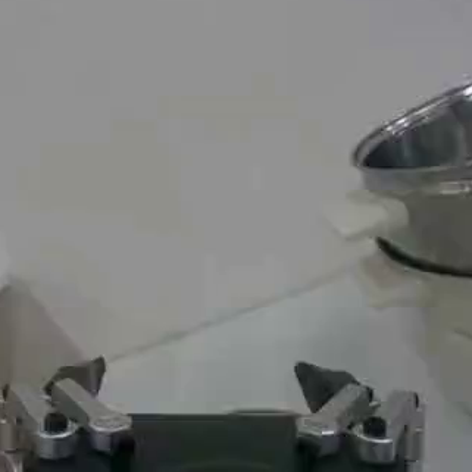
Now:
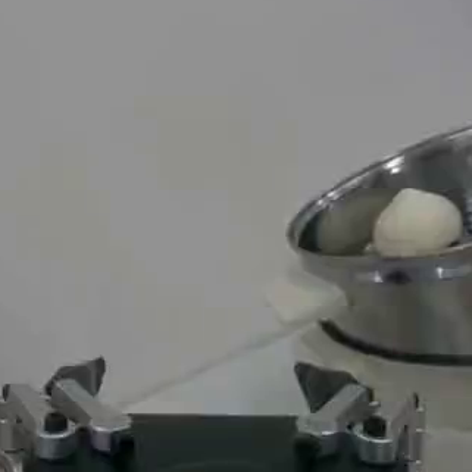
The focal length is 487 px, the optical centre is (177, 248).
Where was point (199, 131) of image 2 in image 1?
[265, 63]
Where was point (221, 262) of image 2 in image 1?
[281, 199]
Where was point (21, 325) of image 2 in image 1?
[85, 255]
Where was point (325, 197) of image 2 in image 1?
[394, 124]
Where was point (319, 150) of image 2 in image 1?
[391, 84]
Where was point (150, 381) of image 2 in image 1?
[206, 315]
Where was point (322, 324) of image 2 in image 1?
[382, 243]
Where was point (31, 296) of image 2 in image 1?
[95, 227]
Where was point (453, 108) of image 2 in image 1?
out of view
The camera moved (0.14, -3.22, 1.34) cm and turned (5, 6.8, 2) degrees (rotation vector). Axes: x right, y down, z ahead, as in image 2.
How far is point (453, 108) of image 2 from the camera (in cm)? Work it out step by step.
Same point in image 1: out of view, so can't triangulate
Estimated depth ≈ 62.8 cm
